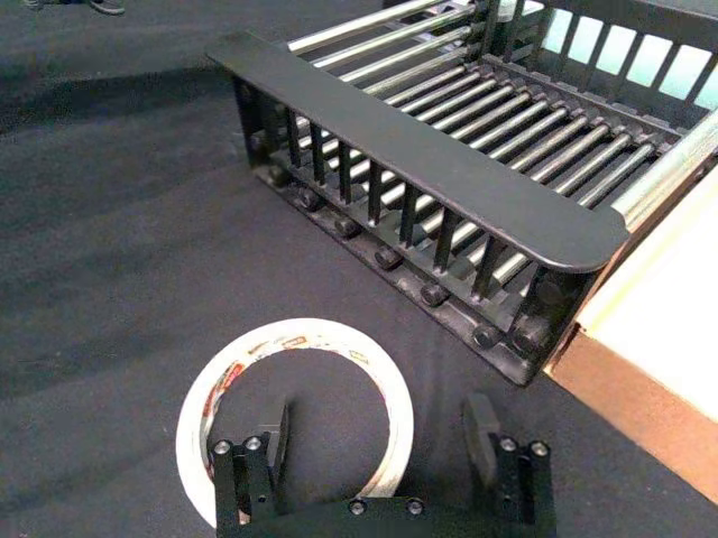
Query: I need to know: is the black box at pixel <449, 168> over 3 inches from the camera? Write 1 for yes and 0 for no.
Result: 1
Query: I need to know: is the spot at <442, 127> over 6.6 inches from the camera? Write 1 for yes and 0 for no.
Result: 1
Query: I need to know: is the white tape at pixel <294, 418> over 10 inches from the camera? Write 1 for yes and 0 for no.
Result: 0
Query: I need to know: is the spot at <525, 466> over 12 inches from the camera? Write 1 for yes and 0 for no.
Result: 0
